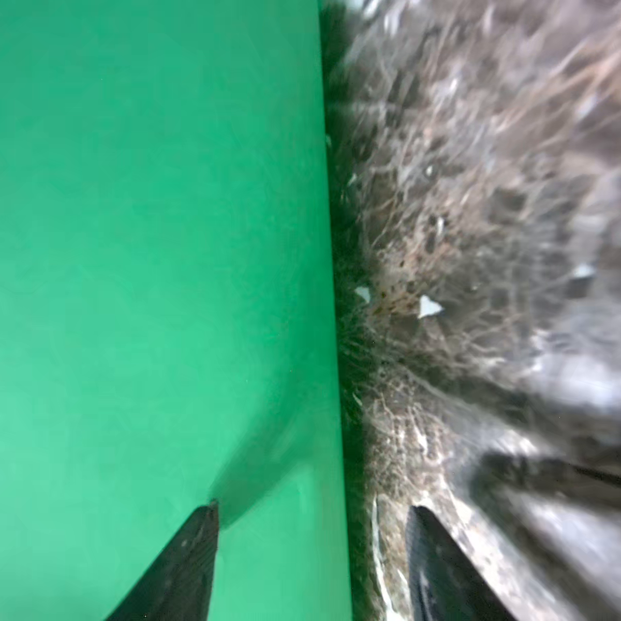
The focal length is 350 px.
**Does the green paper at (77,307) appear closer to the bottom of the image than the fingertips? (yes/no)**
no

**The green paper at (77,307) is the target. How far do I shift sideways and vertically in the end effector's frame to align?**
left by 5.5 centimetres, up by 5.3 centimetres

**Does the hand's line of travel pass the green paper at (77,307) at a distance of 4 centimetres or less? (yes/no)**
no

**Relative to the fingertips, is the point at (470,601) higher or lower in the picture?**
lower

